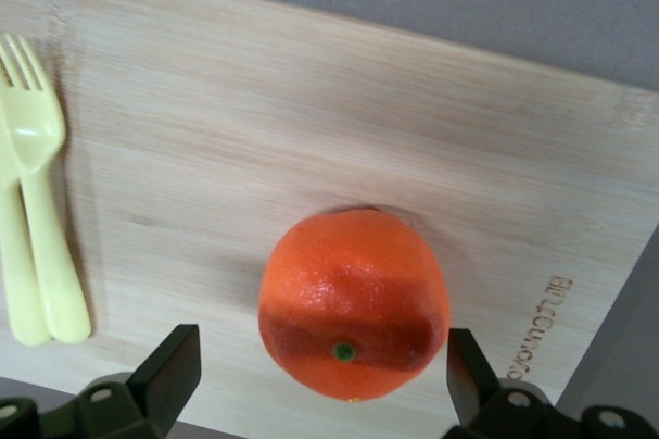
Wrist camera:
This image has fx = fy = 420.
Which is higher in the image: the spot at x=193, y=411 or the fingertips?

In the image, the fingertips appear higher than the spot at x=193, y=411.

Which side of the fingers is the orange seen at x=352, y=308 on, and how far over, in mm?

Around 11 millimetres to the right.

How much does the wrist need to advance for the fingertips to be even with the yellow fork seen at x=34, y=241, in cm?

Roughly 4.0 centimetres ahead of the tips.

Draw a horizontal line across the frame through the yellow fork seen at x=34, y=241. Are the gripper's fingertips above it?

No.

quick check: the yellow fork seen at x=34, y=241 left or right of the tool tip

For the yellow fork seen at x=34, y=241, it's left.

